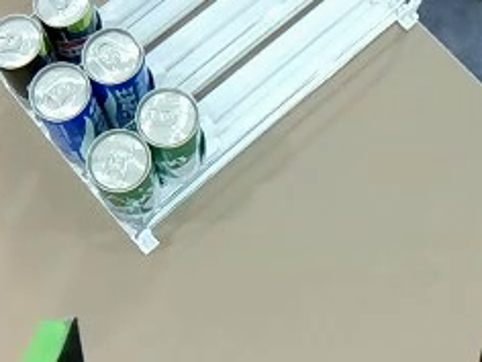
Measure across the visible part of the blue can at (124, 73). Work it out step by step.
True size ≈ 4.7 cm
Endpoints: (94, 87), (146, 64)
Size in pixels = √((146 - 94)² + (87 - 64)²) = 57 px
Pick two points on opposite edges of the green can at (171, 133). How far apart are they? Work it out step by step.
True size ≈ 4.7 cm
Endpoints: (144, 140), (202, 127)
Size in pixels = √((202 - 144)² + (140 - 127)²) = 59 px
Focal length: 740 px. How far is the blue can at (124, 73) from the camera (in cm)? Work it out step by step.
Distance from the camera = focal length · true size / size in pixels = 740 · 4.7 / 57 = 61.0 cm
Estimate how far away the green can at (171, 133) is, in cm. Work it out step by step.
Distance from the camera = focal length · true size / size in pixels = 740 · 4.7 / 59 = 58.9 cm
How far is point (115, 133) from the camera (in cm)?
57.7
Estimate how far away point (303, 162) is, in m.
0.73
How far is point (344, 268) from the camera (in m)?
0.70
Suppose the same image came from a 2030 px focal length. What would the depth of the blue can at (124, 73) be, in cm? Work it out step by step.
Distance from the camera = focal length · true size / size in pixels = 2030 · 4.7 / 57 = 167.4 cm
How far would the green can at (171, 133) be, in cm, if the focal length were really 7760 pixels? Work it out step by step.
Distance from the camera = focal length · true size / size in pixels = 7760 · 4.7 / 59 = 618.2 cm
